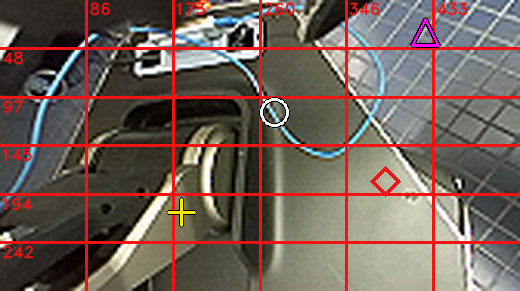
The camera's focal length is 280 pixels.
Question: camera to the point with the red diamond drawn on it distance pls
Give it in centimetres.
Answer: About 29.7 centimeters.

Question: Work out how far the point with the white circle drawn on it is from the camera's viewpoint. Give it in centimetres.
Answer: About 34.8 centimeters.

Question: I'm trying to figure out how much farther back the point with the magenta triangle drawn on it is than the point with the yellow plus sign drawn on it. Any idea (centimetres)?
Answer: About 37.7 centimeters.

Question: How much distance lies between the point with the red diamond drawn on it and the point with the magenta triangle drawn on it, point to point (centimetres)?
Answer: About 51.2 centimeters.

